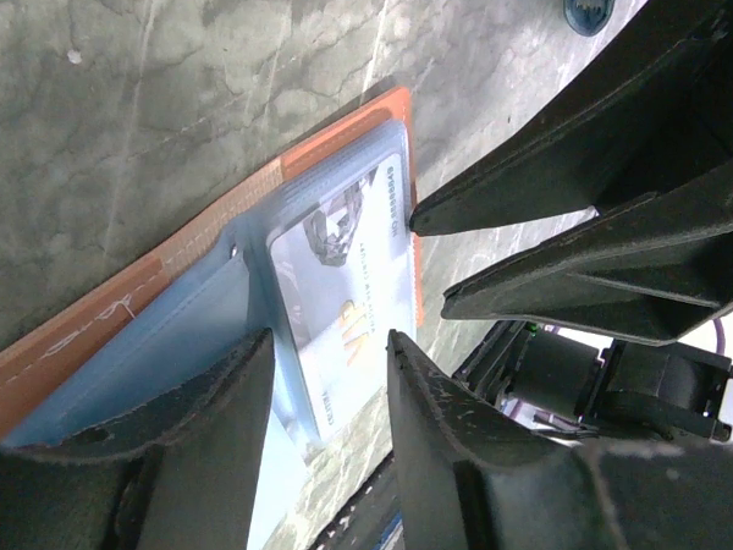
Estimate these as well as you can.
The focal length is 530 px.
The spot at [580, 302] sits 0.167 meters from the camera.
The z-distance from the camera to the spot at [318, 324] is 0.152 meters.
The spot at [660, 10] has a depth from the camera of 0.148 meters.
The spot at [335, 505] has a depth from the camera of 0.240 meters.
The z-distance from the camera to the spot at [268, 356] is 0.129 meters.
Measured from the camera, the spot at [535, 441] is 0.074 meters away.
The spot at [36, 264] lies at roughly 0.091 meters from the camera.
